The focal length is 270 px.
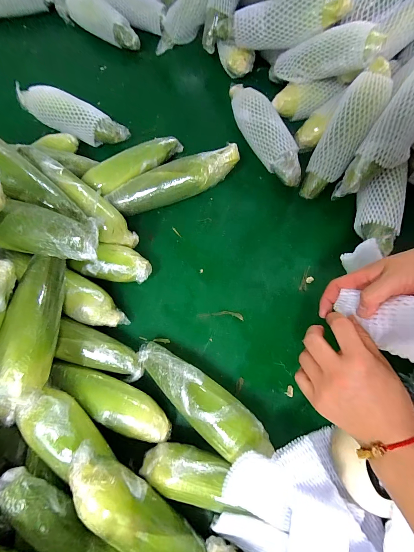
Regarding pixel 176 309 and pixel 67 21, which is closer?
pixel 176 309

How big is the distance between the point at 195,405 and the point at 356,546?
0.255m

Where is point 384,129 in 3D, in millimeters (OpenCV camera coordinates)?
(287, -236, 438)

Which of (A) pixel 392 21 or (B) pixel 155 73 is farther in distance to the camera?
(B) pixel 155 73

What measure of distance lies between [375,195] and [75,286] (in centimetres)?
52.4

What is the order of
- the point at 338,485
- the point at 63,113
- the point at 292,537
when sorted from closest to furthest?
the point at 292,537 → the point at 338,485 → the point at 63,113

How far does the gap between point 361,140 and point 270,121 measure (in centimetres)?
16.6

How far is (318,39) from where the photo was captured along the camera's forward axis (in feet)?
1.649

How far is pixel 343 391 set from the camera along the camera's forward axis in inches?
9.94

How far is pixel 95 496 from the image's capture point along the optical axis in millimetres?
295

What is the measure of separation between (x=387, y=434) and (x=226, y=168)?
1.467ft

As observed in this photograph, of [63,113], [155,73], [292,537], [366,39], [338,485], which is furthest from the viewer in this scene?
[155,73]

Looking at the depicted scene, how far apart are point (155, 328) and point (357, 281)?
31.3 cm

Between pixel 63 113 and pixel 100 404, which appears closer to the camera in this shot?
pixel 100 404

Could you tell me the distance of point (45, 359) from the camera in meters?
0.341

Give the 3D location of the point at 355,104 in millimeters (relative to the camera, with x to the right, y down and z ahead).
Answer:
(250, -289, 457)

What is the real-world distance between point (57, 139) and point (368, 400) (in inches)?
25.81

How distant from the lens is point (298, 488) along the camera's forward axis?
323mm

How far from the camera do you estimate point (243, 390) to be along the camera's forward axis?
429 mm

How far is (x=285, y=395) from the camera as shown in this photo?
42.4 centimetres

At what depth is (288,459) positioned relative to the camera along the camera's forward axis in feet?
1.083

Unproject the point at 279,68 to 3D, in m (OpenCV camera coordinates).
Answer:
(0.150, -0.429, 0.561)

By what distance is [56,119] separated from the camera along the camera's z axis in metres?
0.574
